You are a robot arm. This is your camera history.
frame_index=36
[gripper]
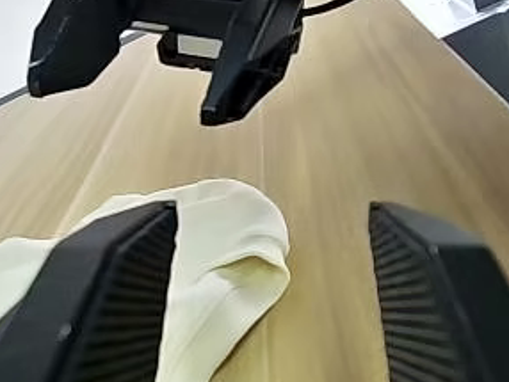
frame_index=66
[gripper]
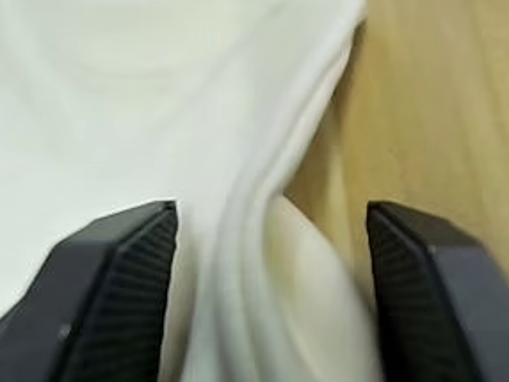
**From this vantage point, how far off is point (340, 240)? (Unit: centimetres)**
About 11.4 cm from the camera.

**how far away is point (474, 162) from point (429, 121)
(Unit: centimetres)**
Somewhere around 1.3 cm.

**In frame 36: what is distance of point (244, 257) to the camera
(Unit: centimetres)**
23.8 cm, roughly.

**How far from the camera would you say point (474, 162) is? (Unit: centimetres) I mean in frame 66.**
Its depth is about 10.4 cm.

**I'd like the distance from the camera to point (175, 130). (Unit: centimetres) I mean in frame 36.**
Approximately 41.1 cm.

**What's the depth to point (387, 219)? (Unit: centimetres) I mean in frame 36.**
I'd estimate 9.4 cm.

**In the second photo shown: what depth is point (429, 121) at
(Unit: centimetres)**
11.2 cm.

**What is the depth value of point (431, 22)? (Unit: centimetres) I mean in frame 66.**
It's about 12.1 cm away.

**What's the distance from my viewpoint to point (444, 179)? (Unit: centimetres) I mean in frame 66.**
The camera is 10.5 cm from point (444, 179).

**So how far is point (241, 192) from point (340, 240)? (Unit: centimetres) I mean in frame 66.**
My estimate is 2.9 cm.

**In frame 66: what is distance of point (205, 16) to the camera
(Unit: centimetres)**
Roughly 14.5 cm.

